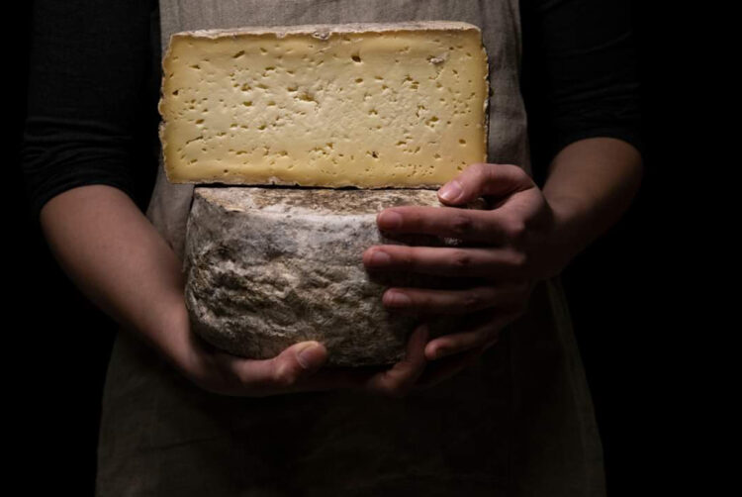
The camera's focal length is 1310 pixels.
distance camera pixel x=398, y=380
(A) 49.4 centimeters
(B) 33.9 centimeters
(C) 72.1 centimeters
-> (C)
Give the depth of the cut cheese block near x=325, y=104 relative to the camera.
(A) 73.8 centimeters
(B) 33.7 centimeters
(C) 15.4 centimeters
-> (A)
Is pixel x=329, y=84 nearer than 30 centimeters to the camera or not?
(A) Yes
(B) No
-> (B)
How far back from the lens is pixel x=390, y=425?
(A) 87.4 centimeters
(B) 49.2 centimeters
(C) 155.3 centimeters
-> (A)
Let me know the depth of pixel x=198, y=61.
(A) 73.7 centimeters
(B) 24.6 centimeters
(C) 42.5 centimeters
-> (A)
